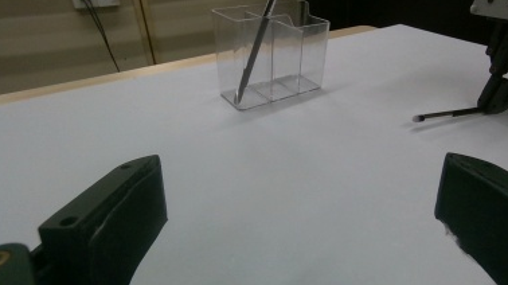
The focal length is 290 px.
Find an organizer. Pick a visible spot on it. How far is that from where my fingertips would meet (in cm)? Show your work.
Where the fingertips would meet: pixel (296, 165), depth ≈ 11.4 cm
Organizer: pixel (288, 70), depth ≈ 34.3 cm
Forward = object depth - fingertip depth = 34.3 - 11.4 = 22.9 cm
Right of the fingertips ≈ 0.9 cm
Down from the fingertips ≈ -9.7 cm
Straight-line distance = √(forward² + right² + down²) = √(22.9² + 0.9² + (-9.7)²) = 24.9 cm
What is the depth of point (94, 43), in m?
1.25
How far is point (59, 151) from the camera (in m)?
0.28
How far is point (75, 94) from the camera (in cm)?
37.1
